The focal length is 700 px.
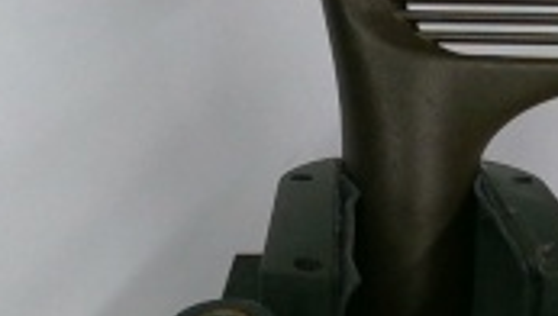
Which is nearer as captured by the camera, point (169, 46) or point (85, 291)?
point (85, 291)

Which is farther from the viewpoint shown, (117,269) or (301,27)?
(301,27)

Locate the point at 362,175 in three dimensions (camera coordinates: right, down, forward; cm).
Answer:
(1.2, 0.3, 9.7)

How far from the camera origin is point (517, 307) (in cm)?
7.6

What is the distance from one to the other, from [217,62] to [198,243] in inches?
1.77

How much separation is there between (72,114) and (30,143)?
1.1 cm

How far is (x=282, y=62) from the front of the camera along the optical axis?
0.174 m

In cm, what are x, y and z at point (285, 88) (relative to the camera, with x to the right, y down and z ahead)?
(0.2, -1.6, 17.1)

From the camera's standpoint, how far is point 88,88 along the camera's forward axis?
17.0cm

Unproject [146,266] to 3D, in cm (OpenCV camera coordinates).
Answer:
(-2.8, 2.4, 15.4)

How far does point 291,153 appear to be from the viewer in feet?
0.541

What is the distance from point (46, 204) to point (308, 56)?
0.069 m

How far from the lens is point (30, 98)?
6.63 inches

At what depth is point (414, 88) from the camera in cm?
9.2

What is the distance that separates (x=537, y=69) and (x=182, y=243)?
9.1 cm

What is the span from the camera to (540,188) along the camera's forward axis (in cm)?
9.5

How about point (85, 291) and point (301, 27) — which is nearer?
point (85, 291)

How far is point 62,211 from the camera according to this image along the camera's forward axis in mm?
158

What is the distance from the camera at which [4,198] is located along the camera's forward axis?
15.9cm

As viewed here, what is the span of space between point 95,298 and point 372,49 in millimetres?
89

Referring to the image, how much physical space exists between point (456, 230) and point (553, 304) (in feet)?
0.081
